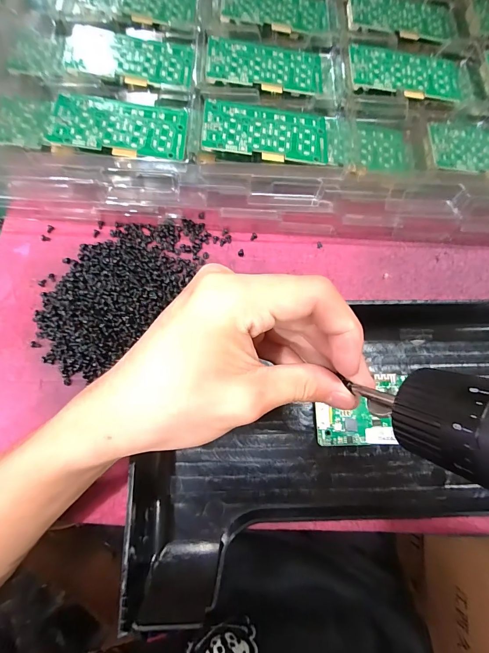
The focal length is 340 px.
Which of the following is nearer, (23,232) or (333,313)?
(333,313)

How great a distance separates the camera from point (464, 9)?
0.31 m

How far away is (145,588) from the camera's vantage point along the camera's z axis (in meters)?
0.20

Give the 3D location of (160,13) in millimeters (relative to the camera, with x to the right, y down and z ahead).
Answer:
(-73, -270, 294)

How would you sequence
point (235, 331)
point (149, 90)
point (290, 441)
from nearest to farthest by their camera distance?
point (235, 331)
point (290, 441)
point (149, 90)

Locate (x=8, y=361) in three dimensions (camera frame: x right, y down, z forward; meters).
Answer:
(-0.174, 0.026, 0.251)

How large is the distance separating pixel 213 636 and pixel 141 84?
1.473 ft

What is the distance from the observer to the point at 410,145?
11.12 inches

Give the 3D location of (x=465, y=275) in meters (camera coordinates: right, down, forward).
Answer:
(0.189, -0.044, 0.290)

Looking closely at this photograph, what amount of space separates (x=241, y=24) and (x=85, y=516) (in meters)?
0.40

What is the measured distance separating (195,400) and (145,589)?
0.15 m

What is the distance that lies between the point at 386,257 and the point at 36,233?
293 mm

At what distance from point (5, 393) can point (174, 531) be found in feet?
0.51

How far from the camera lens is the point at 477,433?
101 millimetres

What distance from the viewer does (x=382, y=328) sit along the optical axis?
30.8cm

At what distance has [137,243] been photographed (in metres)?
0.28

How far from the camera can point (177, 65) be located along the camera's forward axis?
27.7 cm

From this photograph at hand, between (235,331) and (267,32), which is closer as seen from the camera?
(235,331)

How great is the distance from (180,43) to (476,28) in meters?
0.26

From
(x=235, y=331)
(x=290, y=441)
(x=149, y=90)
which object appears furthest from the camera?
(x=149, y=90)

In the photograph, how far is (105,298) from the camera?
257 millimetres

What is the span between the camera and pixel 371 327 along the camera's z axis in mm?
310

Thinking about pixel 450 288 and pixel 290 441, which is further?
pixel 450 288
